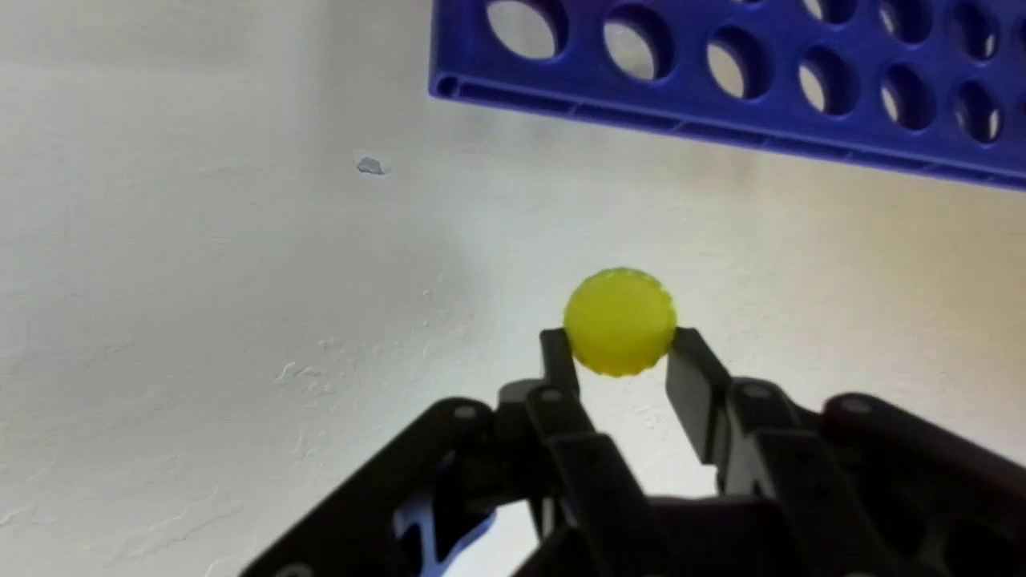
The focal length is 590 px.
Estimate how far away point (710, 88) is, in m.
0.178
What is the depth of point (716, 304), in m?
0.379
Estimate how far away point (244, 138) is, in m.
0.282
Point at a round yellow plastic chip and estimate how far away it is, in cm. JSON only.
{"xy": [618, 315], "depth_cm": 16.6}
